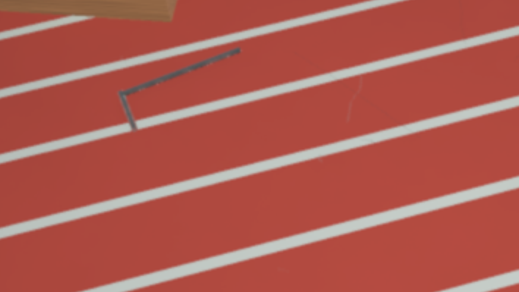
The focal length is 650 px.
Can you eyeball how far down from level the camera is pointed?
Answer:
61°
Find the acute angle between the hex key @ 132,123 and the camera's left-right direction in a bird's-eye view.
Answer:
23°
